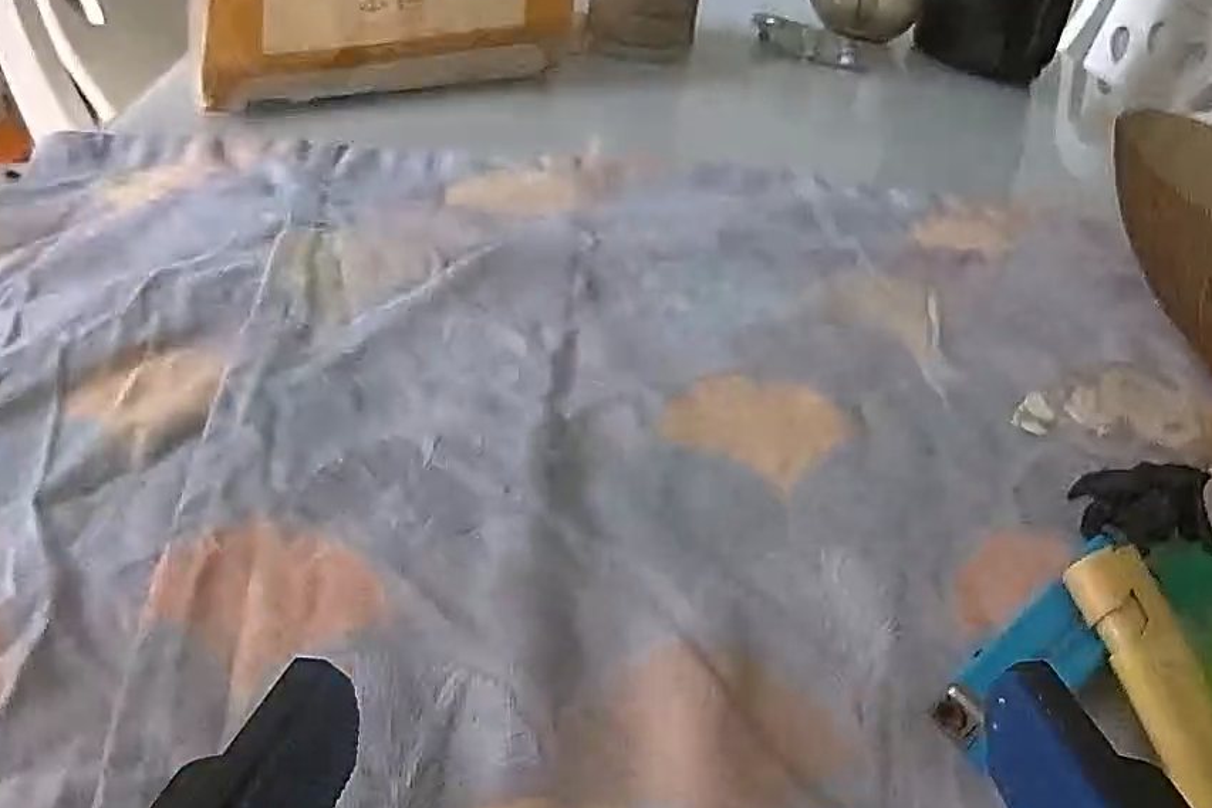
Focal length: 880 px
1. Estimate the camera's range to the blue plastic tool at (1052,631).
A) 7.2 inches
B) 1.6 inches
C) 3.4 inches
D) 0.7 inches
A
